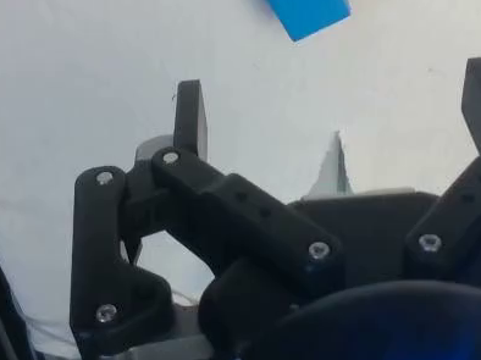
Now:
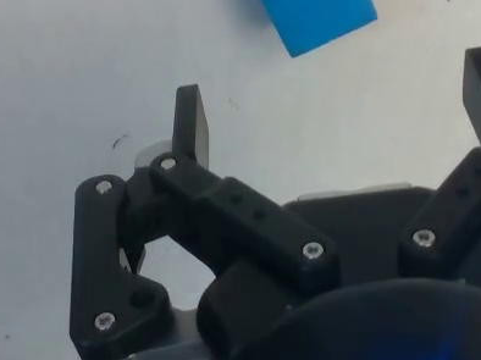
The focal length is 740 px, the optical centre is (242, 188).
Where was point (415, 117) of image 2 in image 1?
[388, 72]
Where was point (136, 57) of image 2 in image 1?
[186, 37]
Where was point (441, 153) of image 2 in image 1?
[409, 96]
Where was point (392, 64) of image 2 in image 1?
[369, 36]
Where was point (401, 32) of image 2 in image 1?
[374, 14]
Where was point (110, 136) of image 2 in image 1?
[169, 91]
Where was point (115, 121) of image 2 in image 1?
[172, 81]
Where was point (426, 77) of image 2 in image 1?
[394, 44]
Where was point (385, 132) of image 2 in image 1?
[367, 83]
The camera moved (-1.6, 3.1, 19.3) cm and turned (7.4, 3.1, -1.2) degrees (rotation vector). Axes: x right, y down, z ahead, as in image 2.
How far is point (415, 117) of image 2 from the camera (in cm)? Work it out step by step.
Same point in image 1: (388, 72)
Lens distortion: small
Corrected for the turn = (388, 72) rotated by (-7.4, -3.1, 1.2) degrees = (347, 172)
Shift in x = 347 - 415 = -68 px
Pixels from centre = 347 - 242 = 105 px
Depth = (focal length * move right - pixels from centre * move ahead) / shift = (740 * (-1.6) - 105 * 19.3) / (-68) = (-1184 - 2026.5) / (-68) = -3210.5 / (-68) = 47.2 cm
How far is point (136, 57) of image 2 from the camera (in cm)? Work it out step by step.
Same point in image 1: (186, 37)
Lens distortion: small
Corrected for the turn = (186, 37) rotated by (-7.4, -3.1, 1.2) degrees = (149, 132)
Shift in y = 132 - 57 = 75 px
Pixels from centre = 132 - 188 = -56 px
Depth = (focal length * move down - pixels from centre * move ahead) / shift = (740 * 3.1 - (-56) * 19.3) / 75 = (2294 - (-1080.8)) / 75 = 3374.8 / 75 = 45.0 cm
